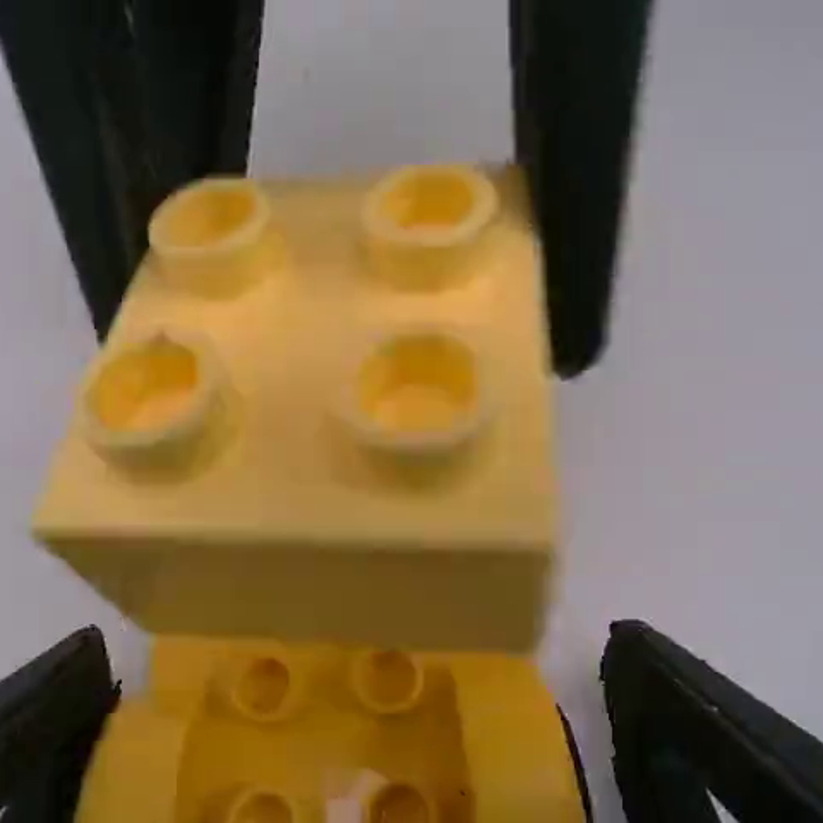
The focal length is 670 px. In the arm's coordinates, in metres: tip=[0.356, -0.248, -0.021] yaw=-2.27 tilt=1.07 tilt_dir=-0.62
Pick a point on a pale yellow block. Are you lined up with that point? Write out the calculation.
Pale yellow block: at (309, 378)
Going straight down, the gripper lands at: (359, 661)
Error right in the picture ≈ 0.005 m (measured in the arm's xy plane; from this camera angle, the point appears left of the landing spot)
Error up in the picture ≈ 0.004 m
Picture right, in the arm's axes = (cos(yaw), sin(yaw)) = (cos(-2.27), sin(-2.27)) = (-0.644, -0.765)
Picture up, in the arm's axes = (-sin(yaw), cos(yaw)) = (0.765, -0.644)
Move = error right × picture right + error up × picture up = 0.005 × (-0.644, -0.765) + 0.004 × (0.765, -0.644) = (0.000, -0.006) m
Target = tip + move = (0.356, -0.248) + (0.000, -0.006) = (0.356, -0.254) m
Length of the move = √(0.000² + (-0.006)²) = 0.006 m
Lined up (within 0.02 m)? 0.006 < 0.02, so yes
